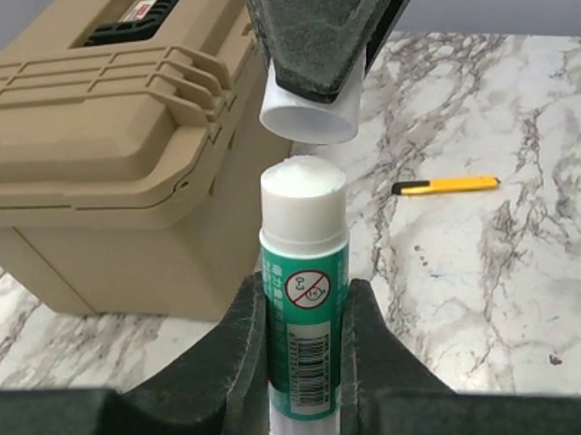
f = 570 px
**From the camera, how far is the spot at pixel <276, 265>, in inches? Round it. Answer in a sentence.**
The camera sees the spot at pixel <276, 265> at a depth of 5 inches.

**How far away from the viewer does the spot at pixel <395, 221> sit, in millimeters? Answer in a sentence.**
The range from the camera to the spot at pixel <395, 221> is 546 millimeters.

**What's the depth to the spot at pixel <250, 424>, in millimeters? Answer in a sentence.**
The spot at pixel <250, 424> sits 81 millimeters from the camera.

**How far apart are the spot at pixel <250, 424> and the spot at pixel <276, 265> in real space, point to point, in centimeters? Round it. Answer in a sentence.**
The spot at pixel <250, 424> and the spot at pixel <276, 265> sit about 4 centimeters from each other.

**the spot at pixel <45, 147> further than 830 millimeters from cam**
No.

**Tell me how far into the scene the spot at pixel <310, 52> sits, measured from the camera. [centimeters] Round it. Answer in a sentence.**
The distance from the camera to the spot at pixel <310, 52> is 10 centimeters.

